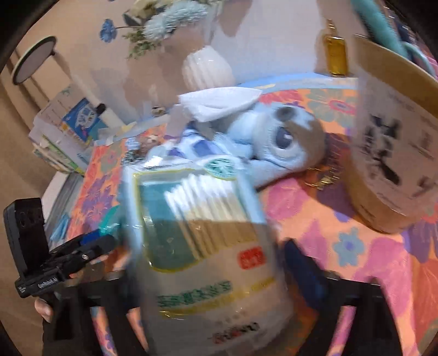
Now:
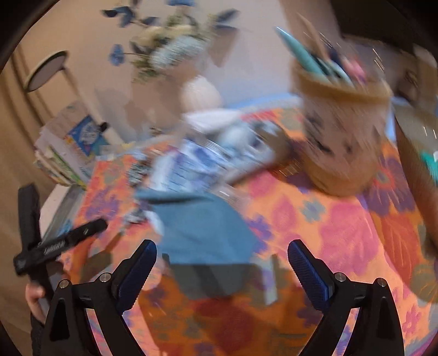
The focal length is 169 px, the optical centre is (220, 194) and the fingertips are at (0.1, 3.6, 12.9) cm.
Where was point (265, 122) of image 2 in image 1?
[293, 108]
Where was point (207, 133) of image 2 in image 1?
[212, 120]
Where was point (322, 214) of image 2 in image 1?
[359, 255]
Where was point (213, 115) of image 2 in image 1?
[221, 96]
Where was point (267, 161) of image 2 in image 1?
[294, 166]
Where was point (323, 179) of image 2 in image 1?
[372, 209]
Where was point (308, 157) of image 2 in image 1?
[356, 173]
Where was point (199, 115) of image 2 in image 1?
[203, 95]
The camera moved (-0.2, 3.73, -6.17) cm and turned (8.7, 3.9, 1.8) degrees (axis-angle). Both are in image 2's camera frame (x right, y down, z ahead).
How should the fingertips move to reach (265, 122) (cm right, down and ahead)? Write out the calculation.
Match in image 1: (293, 108)
Lens distortion: too large to triangulate
Depth by eye ≈ 19.9 cm
Right of the camera ≈ 5.8 cm
Down from the camera ≈ -9.2 cm
Offset = (right, down, depth) − fingertips = (5.8, -9.2, 19.9) − (0.1, 3.6, 12.9) = (5.7, -12.8, 7.0) cm
Between the fingers? no
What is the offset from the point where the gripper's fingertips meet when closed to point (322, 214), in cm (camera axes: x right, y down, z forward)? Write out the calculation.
Match in image 1: (359, 255)
Lens distortion: too large to triangulate
Depth by eye ≈ 15.3 cm
Right of the camera ≈ 10.6 cm
Down from the camera ≈ 2.1 cm
Offset = (right, down, depth) − fingertips = (10.6, 2.1, 15.3) − (0.1, 3.6, 12.9) = (10.5, -1.5, 2.4) cm
Between the fingers? no
